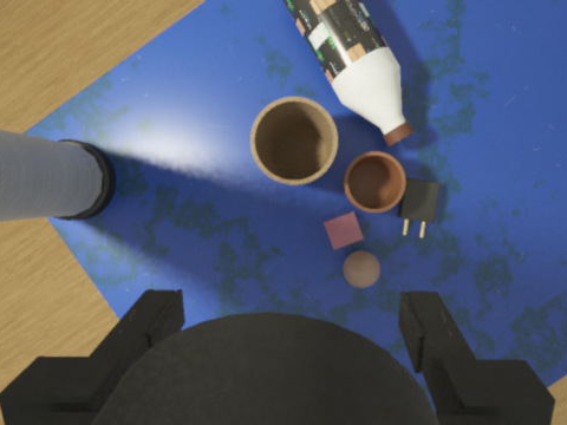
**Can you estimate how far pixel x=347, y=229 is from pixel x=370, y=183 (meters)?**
0.059

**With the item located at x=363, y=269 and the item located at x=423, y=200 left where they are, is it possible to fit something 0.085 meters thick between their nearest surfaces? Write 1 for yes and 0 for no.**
0

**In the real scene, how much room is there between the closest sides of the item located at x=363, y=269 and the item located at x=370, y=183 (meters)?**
0.044

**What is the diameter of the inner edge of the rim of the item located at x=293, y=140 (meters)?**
0.072

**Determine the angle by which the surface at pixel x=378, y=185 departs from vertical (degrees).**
90

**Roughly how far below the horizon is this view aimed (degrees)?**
85

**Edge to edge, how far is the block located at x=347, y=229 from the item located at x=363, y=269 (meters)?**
0.010

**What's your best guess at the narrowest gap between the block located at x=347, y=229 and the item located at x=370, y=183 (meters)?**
0.006

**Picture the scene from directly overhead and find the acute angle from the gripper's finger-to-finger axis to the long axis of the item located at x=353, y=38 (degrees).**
59

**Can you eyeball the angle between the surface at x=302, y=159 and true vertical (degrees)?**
90

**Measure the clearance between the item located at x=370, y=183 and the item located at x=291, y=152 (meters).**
0.017

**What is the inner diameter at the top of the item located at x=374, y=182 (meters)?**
0.054

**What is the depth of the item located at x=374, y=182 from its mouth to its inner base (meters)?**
0.050

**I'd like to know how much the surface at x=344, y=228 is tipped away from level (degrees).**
0

